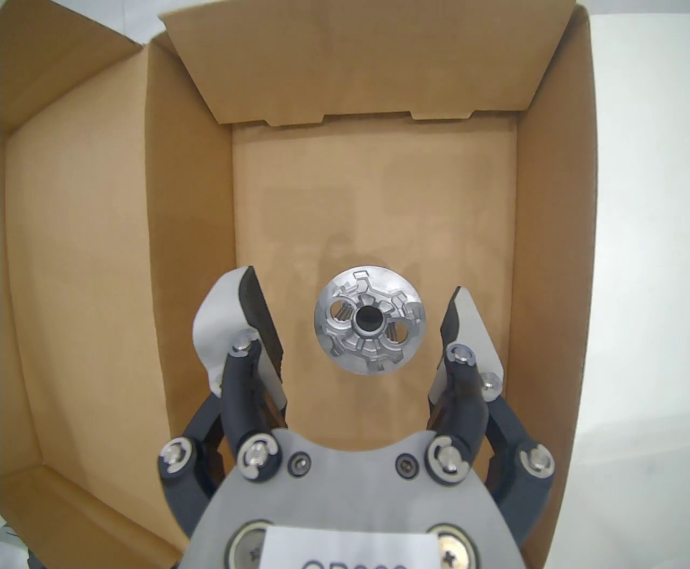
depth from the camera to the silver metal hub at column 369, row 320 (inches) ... 5.4
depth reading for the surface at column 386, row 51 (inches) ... 4.7
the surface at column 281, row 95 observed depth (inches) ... 5.8
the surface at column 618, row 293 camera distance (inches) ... 6.4
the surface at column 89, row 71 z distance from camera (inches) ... 5.2
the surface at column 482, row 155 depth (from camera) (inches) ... 6.4
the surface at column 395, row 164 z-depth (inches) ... 6.7
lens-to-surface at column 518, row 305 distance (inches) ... 6.6
